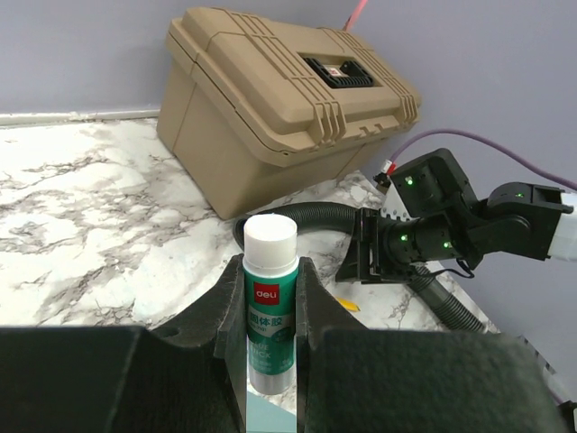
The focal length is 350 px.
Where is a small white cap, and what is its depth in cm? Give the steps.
Pixel: (269, 232)
Edge pixels: (270, 214), (270, 276)
Span in pixels = 276 - 214 = 62 px
Physical span ≈ 2.1 cm
Depth = focal length · physical span / span in pixels = 350 · 2.1 / 62 = 11.9 cm
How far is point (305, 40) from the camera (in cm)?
54.8
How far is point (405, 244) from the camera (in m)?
0.448
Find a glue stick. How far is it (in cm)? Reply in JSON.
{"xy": [271, 259], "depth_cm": 11.4}
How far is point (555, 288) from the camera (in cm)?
67.7
